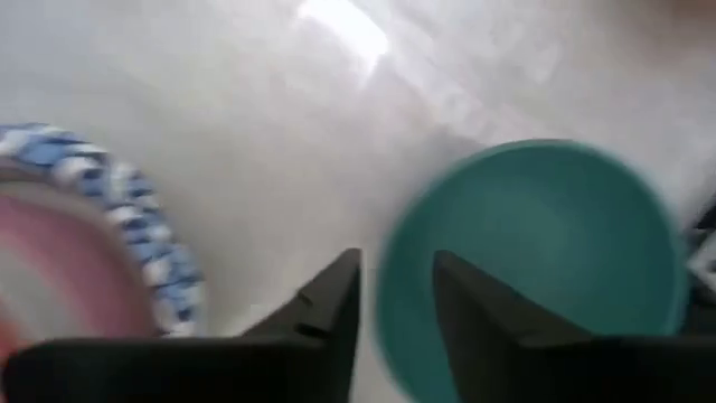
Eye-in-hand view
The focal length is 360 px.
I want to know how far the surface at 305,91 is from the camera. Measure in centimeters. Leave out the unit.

22.2

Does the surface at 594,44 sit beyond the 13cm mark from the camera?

yes

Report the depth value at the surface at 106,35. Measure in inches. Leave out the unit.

8.2

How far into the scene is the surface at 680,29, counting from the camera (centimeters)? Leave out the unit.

20.4

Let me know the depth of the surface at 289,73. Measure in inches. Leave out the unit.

8.6

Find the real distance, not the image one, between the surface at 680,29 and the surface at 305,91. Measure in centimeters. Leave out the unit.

21.9

